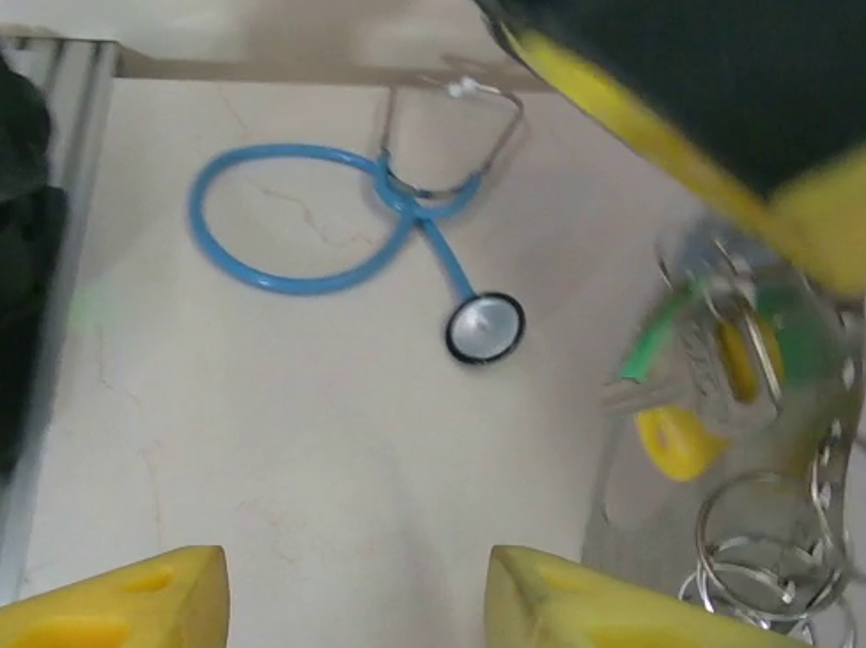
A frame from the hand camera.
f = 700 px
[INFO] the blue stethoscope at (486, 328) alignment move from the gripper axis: Right: 7.2 centimeters, down: 9.9 centimeters
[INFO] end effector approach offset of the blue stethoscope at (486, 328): 27.8 centimeters
